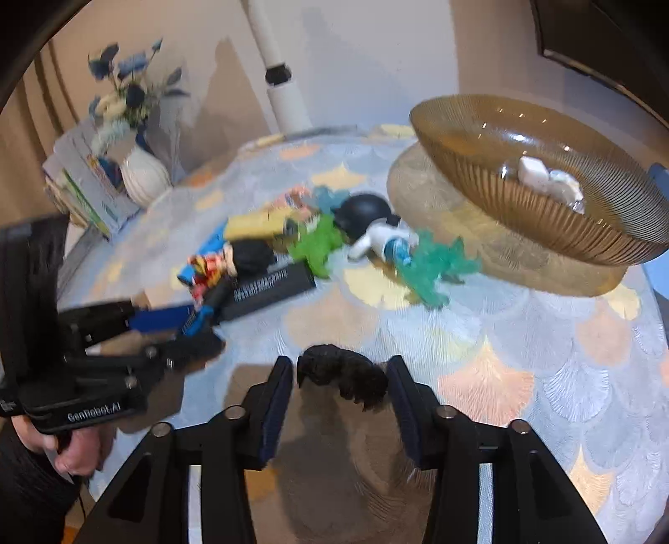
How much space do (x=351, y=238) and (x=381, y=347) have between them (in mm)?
76

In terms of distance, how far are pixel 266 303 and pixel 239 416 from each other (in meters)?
0.105

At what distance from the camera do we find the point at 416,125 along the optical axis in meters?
0.165

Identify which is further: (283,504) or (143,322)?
(143,322)

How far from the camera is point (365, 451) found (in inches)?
4.20

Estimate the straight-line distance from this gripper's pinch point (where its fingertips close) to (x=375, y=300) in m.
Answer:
0.048

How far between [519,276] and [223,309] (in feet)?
0.658

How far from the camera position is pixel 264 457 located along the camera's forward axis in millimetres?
63

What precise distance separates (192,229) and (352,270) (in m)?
0.222

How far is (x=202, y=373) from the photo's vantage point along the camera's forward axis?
5.97 inches

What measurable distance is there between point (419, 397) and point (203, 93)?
562 mm

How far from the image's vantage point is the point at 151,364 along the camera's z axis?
0.108m

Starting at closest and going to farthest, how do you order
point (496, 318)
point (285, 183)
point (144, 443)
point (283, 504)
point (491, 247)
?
1. point (144, 443)
2. point (283, 504)
3. point (496, 318)
4. point (491, 247)
5. point (285, 183)

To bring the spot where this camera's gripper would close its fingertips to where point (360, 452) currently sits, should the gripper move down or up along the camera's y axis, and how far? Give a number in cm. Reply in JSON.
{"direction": "down", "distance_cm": 3.8}

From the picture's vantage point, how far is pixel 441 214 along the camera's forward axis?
190mm

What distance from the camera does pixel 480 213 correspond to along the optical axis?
0.591ft

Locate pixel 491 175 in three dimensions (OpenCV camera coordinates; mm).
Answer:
(77, -60, 102)

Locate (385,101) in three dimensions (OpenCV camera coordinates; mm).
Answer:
(73, -301, 310)

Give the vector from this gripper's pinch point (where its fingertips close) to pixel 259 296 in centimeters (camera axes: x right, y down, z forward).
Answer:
(-5.4, -3.6, 3.7)

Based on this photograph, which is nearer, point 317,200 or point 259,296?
point 259,296

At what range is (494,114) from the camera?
19.7 centimetres

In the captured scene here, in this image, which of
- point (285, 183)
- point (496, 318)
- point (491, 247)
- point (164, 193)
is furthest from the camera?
point (164, 193)

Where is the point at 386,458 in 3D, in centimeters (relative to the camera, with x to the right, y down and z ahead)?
(2.3, 7.6, 10.2)

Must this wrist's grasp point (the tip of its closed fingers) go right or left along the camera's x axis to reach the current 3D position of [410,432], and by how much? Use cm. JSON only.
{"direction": "right", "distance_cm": 2.3}

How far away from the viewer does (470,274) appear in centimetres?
14.9

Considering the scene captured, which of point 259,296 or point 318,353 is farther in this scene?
point 259,296

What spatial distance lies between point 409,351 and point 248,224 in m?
0.153
